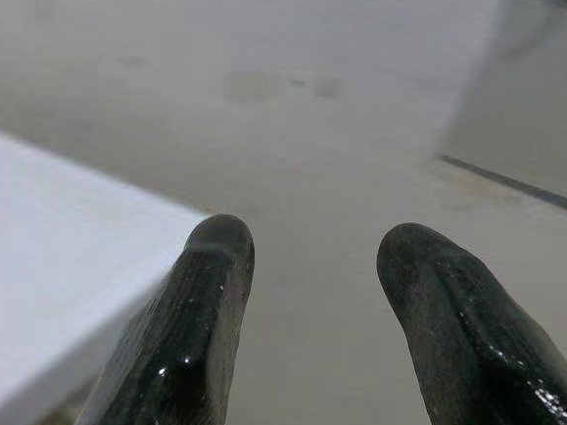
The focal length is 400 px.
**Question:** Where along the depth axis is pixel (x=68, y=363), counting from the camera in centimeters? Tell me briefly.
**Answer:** It's roughly 27.0 cm from the lens.

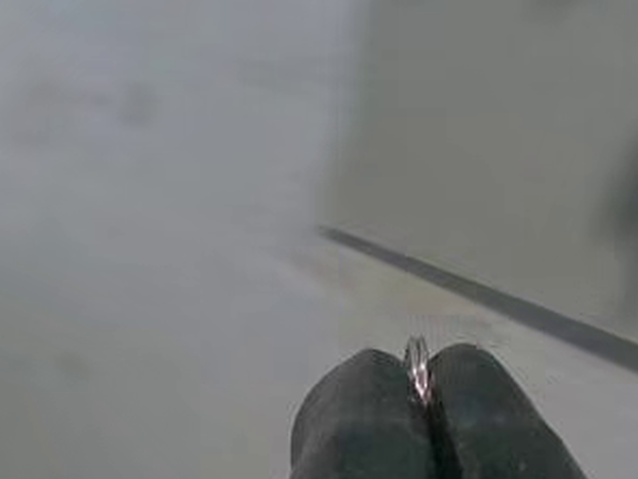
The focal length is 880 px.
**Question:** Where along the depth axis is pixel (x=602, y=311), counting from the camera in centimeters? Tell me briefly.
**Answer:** It's roughly 30.4 cm from the lens.

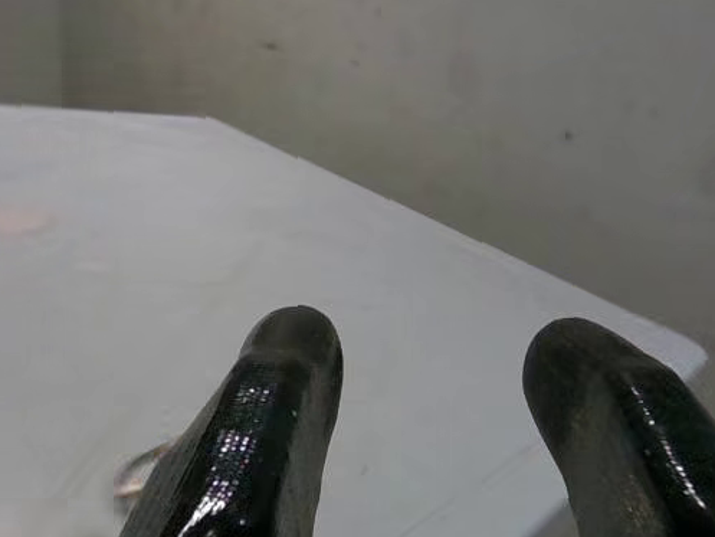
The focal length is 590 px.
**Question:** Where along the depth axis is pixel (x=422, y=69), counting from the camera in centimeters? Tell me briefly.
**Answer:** It's roughly 80.6 cm from the lens.

